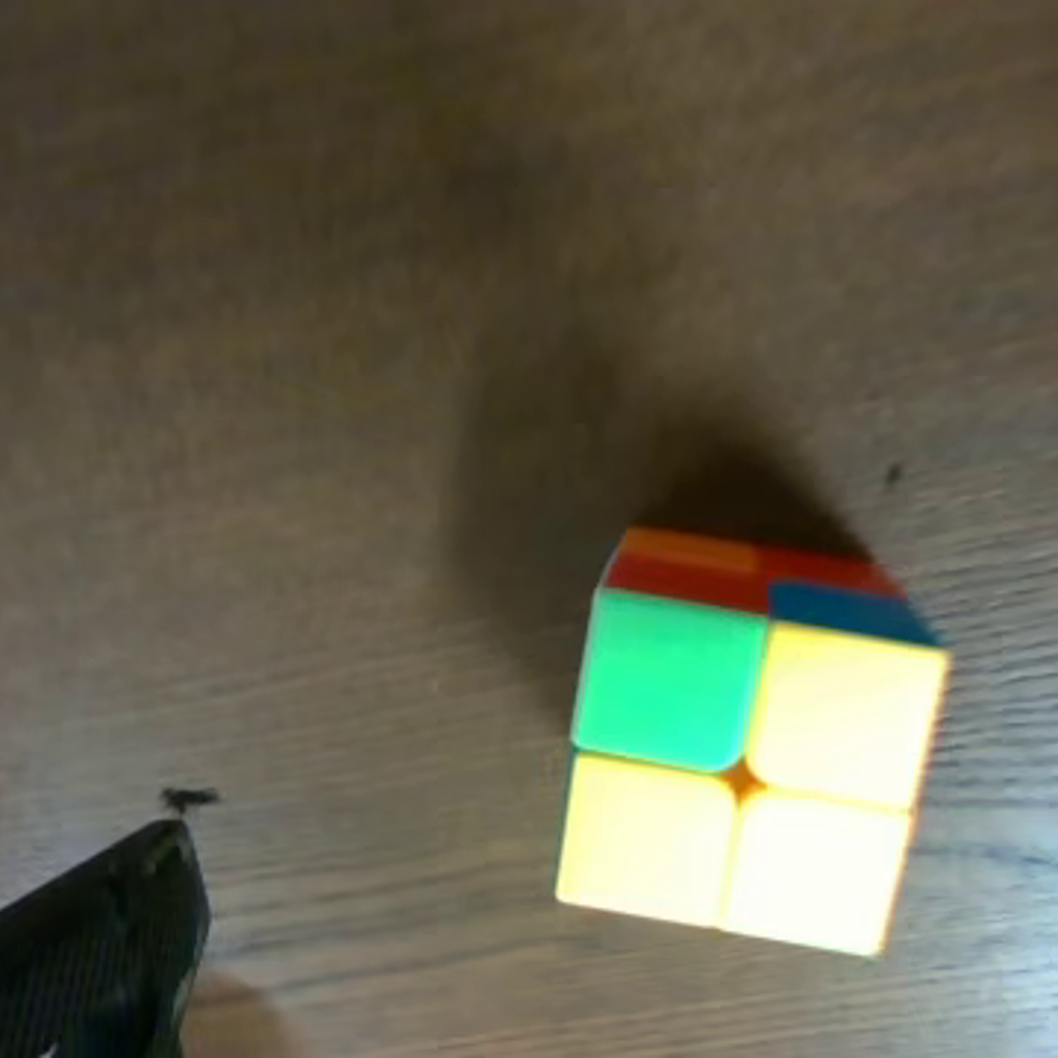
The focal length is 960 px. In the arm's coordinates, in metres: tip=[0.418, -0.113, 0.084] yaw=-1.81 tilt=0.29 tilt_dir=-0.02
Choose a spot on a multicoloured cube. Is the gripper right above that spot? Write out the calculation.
Multicoloured cube: at (765, 656)
Going straight down, the gripper lands at: (636, 726)
Gap right in the image ≈ 0.018 m
Gap up in the image ≈ 0.011 m
Image right, in the arm's axes = (cos(yaw), sin(yaw)) = (cos(-1.81), sin(-1.81)) = (-0.237, -0.972)
Image up, in the arm's axes = (-sin(yaw), cos(yaw)) = (0.972, -0.237)
Move = gap right · image right + gap up · image up = 0.018 · (-0.237, -0.972) + 0.011 · (0.972, -0.237) = (0.006, -0.020) m
Target = tip + move = (0.418, -0.113) + (0.006, -0.020) = (0.424, -0.133) m
Distance to move = √(0.006² + (-0.020)²) = 0.021 m
Lined up (within 0.02 m)? 0.021 ≥ 0.02, so no
